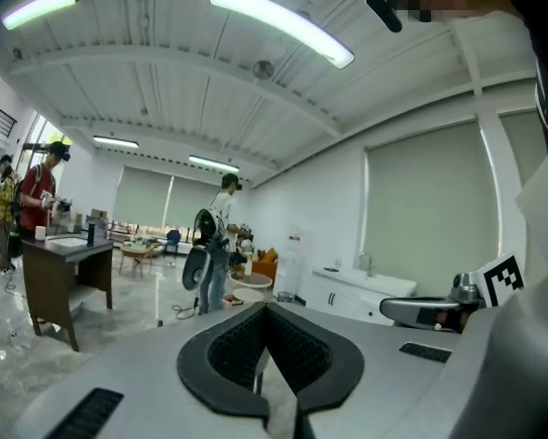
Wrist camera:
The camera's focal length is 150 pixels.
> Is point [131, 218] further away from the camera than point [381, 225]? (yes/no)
Yes
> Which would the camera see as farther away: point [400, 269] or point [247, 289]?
point [247, 289]
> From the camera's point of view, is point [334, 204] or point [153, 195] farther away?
point [153, 195]
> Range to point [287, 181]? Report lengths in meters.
3.45
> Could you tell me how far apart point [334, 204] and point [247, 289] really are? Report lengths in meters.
1.82
